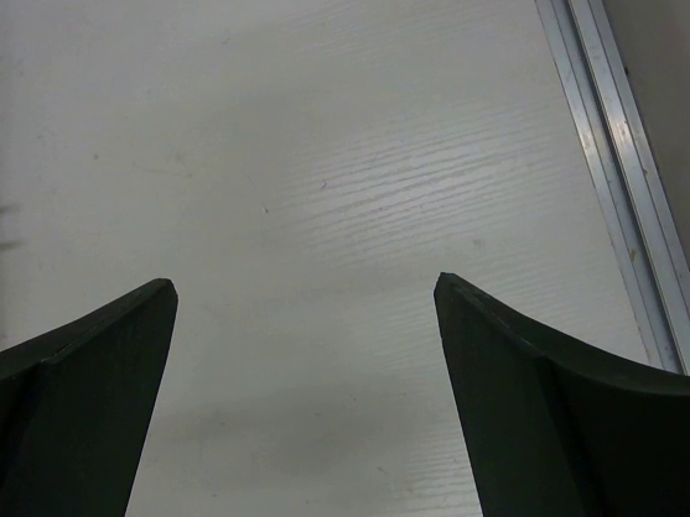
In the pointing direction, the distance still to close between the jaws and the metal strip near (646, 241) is 8 cm.
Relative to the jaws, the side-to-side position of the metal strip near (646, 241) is 18 cm to the right.
